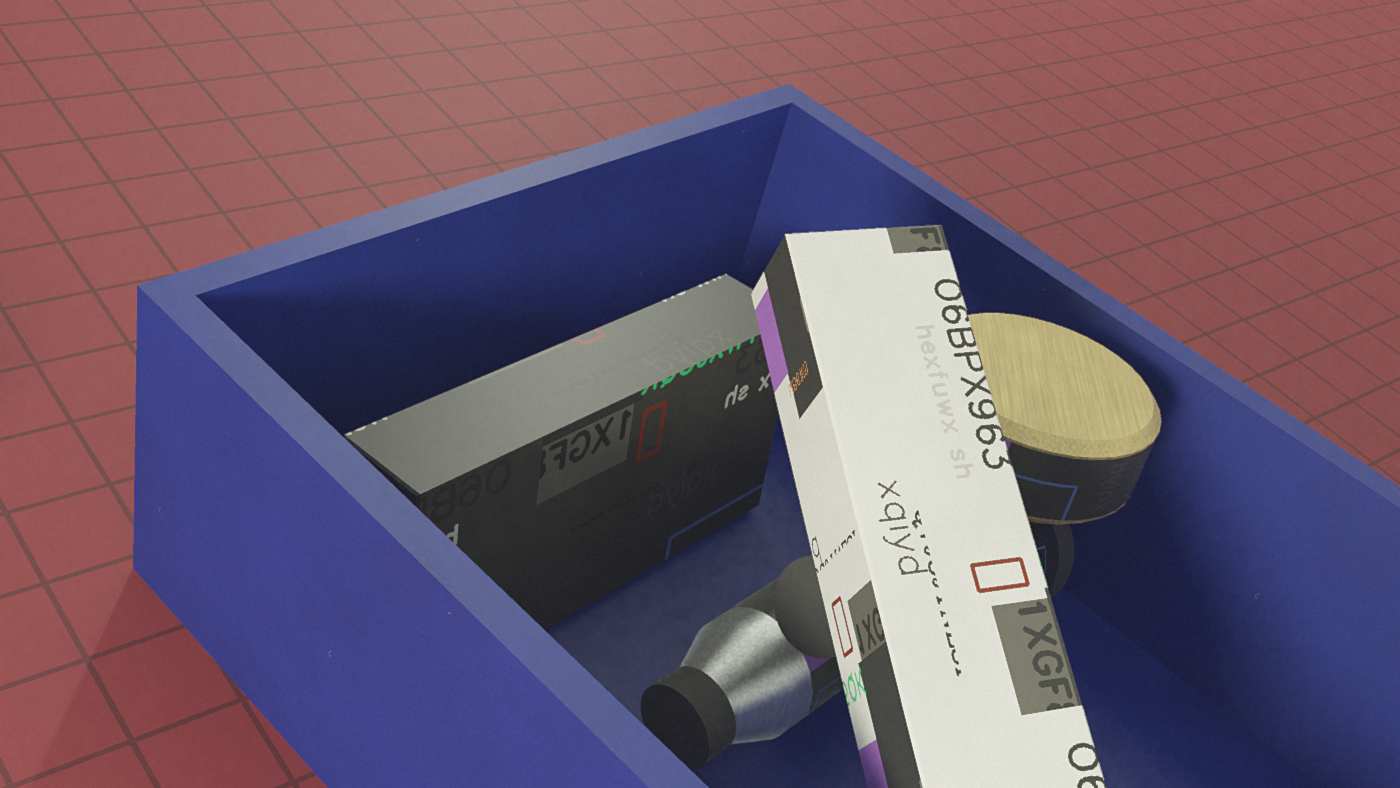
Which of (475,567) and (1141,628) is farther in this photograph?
(1141,628)

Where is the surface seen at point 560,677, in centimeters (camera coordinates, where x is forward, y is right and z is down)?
(37.4, -3.4, 6.9)

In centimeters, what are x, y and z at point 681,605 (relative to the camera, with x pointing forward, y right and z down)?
(56.5, -0.7, 7.8)

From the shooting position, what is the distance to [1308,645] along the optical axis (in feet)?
1.825

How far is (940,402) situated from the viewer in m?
0.425

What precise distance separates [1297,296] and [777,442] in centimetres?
37.8

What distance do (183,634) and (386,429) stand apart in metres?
0.107

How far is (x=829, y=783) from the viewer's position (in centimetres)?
51.9

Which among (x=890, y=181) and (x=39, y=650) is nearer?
(x=39, y=650)

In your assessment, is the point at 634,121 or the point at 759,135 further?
the point at 634,121

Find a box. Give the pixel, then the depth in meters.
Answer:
[593, 449], 0.503 meters

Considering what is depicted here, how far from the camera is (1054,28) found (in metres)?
1.080

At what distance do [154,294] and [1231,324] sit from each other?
1.906ft

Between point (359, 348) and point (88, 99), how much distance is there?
297mm

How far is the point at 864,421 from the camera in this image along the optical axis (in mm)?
417

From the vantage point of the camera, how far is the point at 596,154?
0.566 metres

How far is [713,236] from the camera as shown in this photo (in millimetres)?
653

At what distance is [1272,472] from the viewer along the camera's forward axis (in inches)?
21.38
